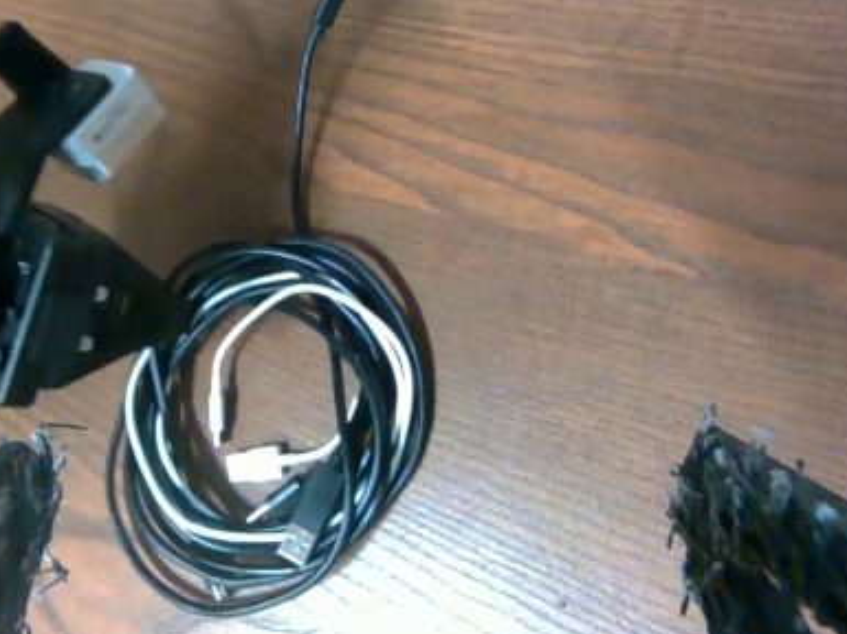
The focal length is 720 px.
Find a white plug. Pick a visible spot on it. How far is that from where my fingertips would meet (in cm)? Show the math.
Where the fingertips would meet: at (343, 512), depth ≈ 9.5 cm
White plug: at (100, 144), depth ≈ 27.3 cm
Ahead = object depth − fingertip depth = 27.3 − 9.5 = 17.8 cm
Right of the fingertips ≈ -9.4 cm
Down from the fingertips ≈ -7.5 cm
Distance = √(ahead² + right² + down²) = √(17.8² + (-9.4)² + (-7.5)²) = 21.5 cm
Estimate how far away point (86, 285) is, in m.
0.267
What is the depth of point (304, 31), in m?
0.378
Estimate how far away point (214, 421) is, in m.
0.334
